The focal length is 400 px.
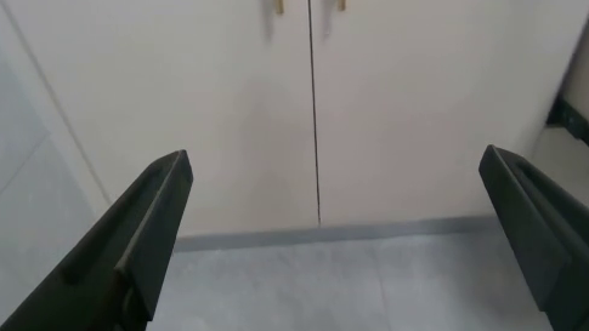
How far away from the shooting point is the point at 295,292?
0.824 metres

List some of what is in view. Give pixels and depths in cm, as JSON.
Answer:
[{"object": "closed cabinet doors", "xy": [407, 78], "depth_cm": 58.0}]

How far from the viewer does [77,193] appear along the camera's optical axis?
0.680m

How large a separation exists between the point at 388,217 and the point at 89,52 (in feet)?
1.936

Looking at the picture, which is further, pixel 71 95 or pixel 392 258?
pixel 392 258

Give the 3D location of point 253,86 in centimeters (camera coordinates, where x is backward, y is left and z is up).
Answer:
(-57.9, 6.0, 11.4)

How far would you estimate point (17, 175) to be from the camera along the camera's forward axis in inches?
21.34

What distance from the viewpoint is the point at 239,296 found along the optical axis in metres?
0.826

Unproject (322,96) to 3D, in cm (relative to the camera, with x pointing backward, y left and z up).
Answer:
(-59.5, -4.1, 10.4)

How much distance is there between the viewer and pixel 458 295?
0.789 m

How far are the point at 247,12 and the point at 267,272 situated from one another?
22.15 inches

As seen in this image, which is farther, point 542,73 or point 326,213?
point 326,213

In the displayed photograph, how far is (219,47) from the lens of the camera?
53.8 cm

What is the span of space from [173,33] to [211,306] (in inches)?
21.55

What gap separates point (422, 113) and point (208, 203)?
41.2cm

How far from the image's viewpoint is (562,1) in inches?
20.16

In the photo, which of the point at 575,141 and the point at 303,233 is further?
the point at 303,233

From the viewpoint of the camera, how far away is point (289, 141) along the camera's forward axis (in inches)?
25.58
